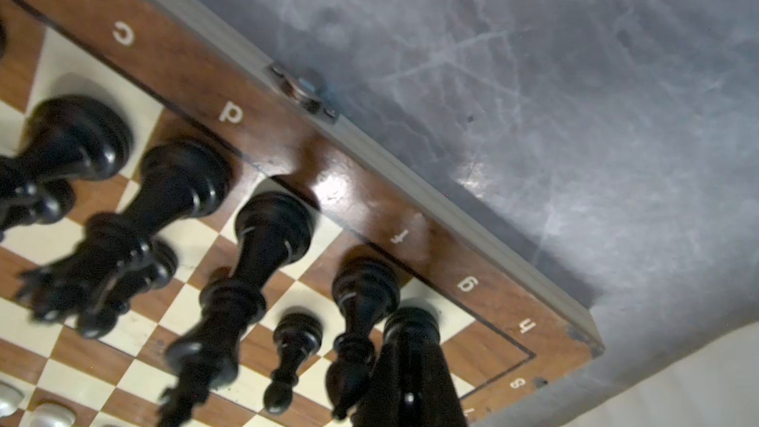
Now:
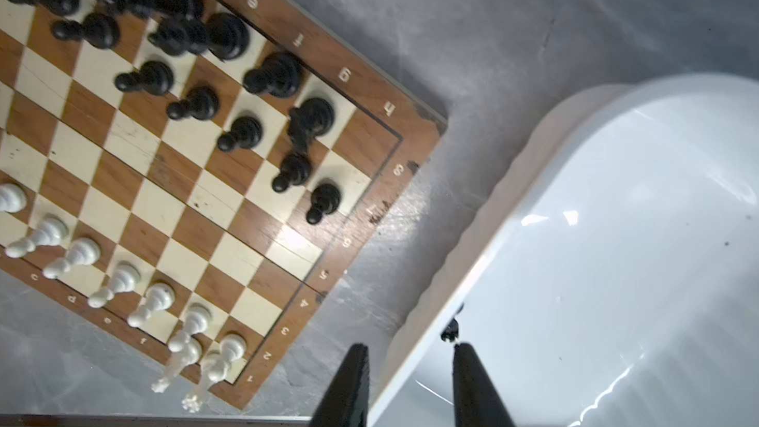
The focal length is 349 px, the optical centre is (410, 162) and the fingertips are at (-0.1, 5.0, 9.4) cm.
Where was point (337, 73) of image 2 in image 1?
[455, 282]
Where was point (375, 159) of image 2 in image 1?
[487, 371]
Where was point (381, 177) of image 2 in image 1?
[490, 387]
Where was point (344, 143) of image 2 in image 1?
[446, 352]
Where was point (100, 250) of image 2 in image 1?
[74, 415]
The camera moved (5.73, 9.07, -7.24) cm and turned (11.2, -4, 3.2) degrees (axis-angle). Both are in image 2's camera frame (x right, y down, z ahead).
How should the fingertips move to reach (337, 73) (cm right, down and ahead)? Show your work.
In image 1: (455, 282)
Lens distortion: small
Corrected for the turn = (455, 282) rotated by (-11.2, 4, -3.2) degrees = (495, 363)
Disparity in y = 363 - 73 = 290 px
Pixels from centre = 363 - 162 = 201 px
Depth = (focal length * move down - pixels from centre * move ahead) / disparity = (349 * 9.07 - 201 * (-7.24)) / 290 = (3165.43 - (-1455.24)) / 290 = 4620.67 / 290 = 15.9 cm
Right of the camera ~ -3.3 cm
Down from the camera ~ -3.8 cm
From the fingertips = (right, down, depth) - fingertips = (-3.3, -3.8, 15.9) - (-0.1, 5.0, 9.4) = (-3.2, -8.8, 6.5) cm
Between the fingers? no
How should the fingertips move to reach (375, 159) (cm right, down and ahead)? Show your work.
In image 1: (487, 371)
Lens distortion: small
Corrected for the turn = (487, 371) rotated by (-11.2, 4, -3.2) degrees = (543, 477)
Disparity in y = 477 - 159 = 318 px
Pixels from centre = 477 - 162 = 315 px
Depth = (focal length * move down - pixels from centre * move ahead) / disparity = (349 * 9.07 - 315 * (-7.24)) / 318 = (3165.43 - (-2280.6)) / 318 = 5446.03 / 318 = 17.1 cm
Right of the camera = (x - centre x) * depth / focal length = (375 - 410) * 17.1 / 349 = -1.7 cm
Down from the camera = (y - centre y) * depth / focal length = (159 - 162) * 17.1 / 349 = -0.1 cm
From the fingertips = (right, down, depth) - fingertips = (-1.7, -0.1, 17.1) - (-0.1, 5.0, 9.4) = (-1.6, -5.1, 7.7) cm
Between the fingers? no
